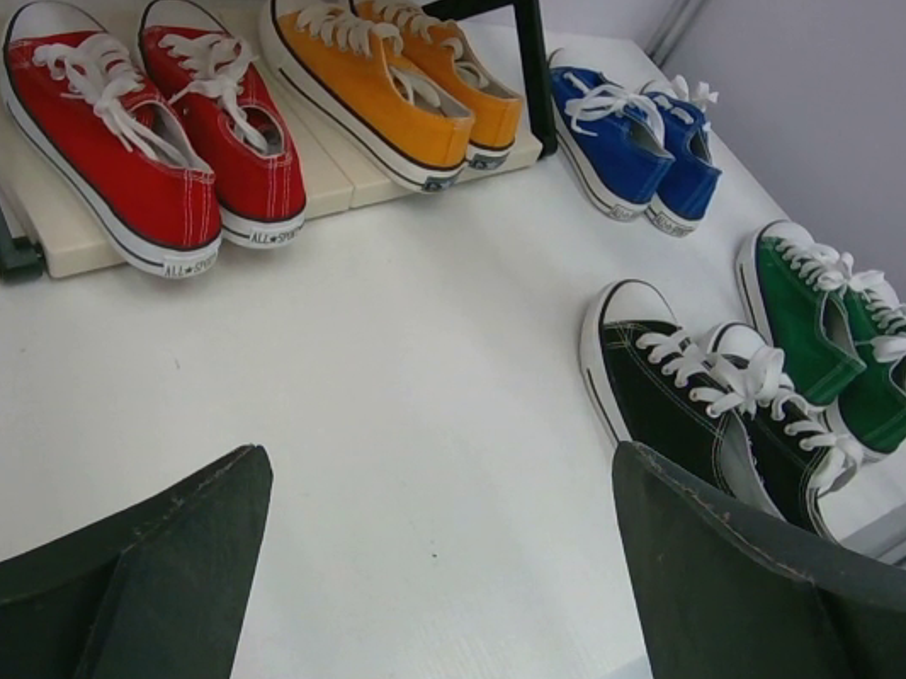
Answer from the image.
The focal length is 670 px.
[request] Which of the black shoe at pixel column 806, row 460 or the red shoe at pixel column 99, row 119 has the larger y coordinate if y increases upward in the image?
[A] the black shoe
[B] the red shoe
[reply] B
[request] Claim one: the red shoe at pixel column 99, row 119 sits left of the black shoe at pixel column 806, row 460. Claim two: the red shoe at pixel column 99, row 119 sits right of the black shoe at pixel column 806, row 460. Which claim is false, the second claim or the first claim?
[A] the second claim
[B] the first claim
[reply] A
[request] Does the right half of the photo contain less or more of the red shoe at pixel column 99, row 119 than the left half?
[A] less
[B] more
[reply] A
